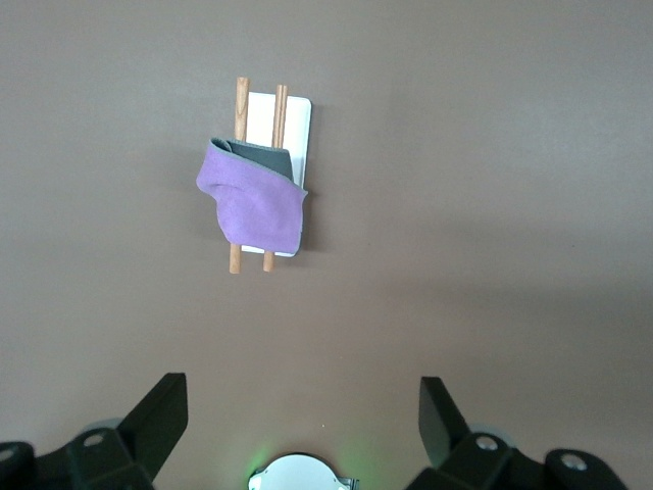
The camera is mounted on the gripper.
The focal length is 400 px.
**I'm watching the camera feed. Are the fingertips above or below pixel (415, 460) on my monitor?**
above

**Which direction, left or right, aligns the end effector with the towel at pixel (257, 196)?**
left

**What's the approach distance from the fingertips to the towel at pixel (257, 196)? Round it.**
about 0.33 m

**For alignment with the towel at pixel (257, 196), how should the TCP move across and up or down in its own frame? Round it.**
0.08 m left and 0.10 m up

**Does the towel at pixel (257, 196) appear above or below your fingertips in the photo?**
above

